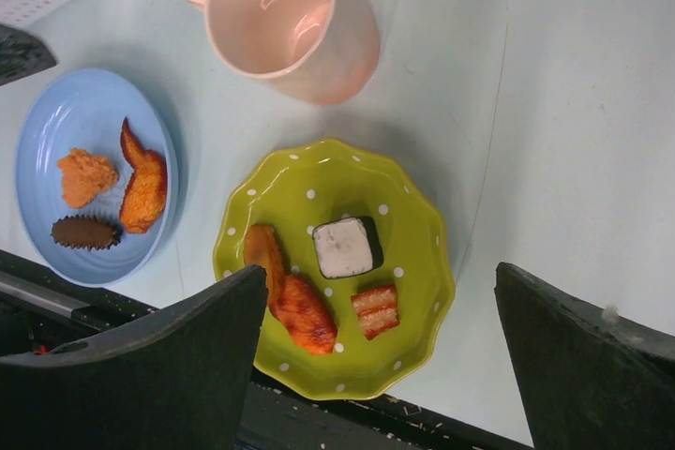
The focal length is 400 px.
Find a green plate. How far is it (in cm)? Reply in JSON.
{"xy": [324, 180], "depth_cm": 30.9}
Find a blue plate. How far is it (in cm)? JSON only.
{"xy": [90, 98], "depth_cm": 38.0}
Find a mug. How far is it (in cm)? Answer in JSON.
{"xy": [303, 33], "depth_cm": 31.5}
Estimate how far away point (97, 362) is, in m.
0.062
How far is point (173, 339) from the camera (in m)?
0.083
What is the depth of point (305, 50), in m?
0.317
